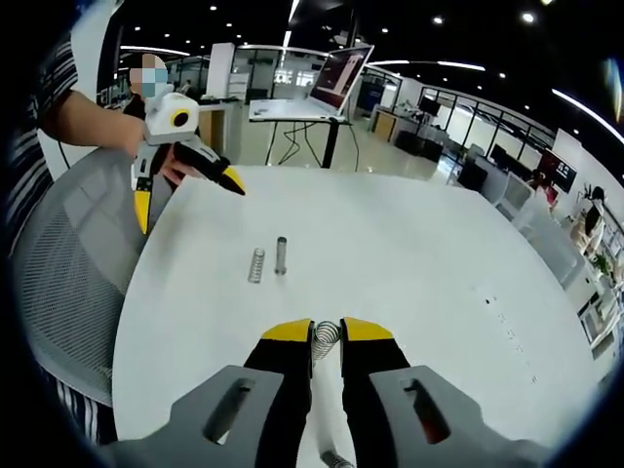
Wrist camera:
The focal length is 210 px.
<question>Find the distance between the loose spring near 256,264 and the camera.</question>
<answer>26.9 cm</answer>
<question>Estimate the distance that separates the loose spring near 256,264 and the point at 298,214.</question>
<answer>14.4 cm</answer>
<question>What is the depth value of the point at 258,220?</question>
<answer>35.0 cm</answer>
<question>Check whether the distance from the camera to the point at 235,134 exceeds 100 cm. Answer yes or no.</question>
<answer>yes</answer>
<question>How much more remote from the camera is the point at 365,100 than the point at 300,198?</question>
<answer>438.1 cm</answer>
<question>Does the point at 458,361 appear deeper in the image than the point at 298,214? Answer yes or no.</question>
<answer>no</answer>
